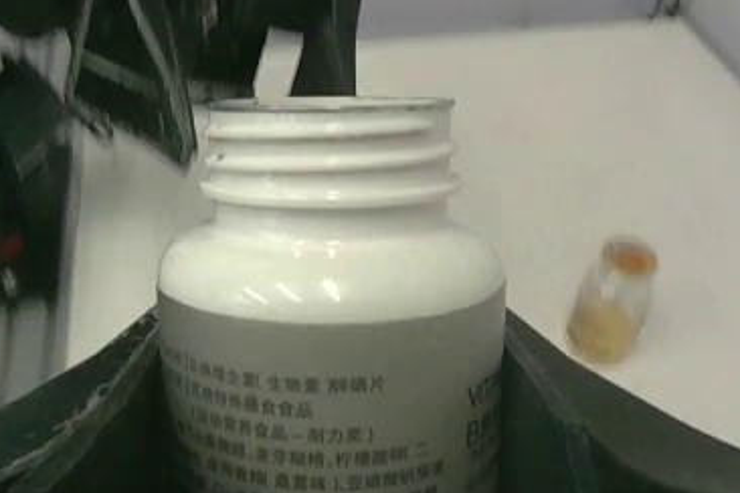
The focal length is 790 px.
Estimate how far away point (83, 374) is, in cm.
10.1
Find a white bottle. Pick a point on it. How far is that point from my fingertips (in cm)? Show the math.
Where the fingertips would meet: at (335, 309), depth ≈ 14.9 cm
White bottle: at (336, 395), depth ≈ 9.3 cm
Forward = object depth - fingertip depth = 9.3 - 14.9 = -5.6 cm
Right of the fingertips ≈ 0.1 cm
Down from the fingertips ≈ 0.4 cm
Total distance = √(forward² + right² + down²) = √((-5.6)² + 0.1² + 0.4²) = 5.6 cm
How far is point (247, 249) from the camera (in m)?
0.098
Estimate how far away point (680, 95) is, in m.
0.854
